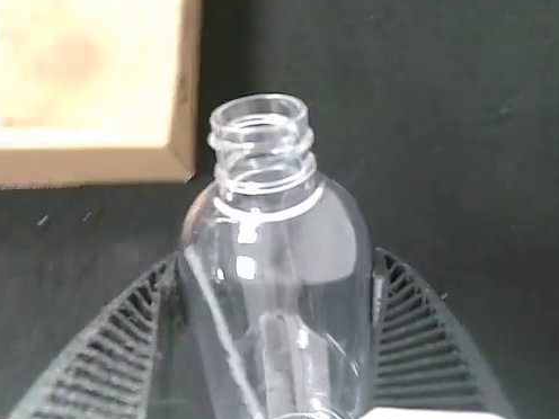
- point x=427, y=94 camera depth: 10 inches
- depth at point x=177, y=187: 9 inches
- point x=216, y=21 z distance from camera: 10 inches
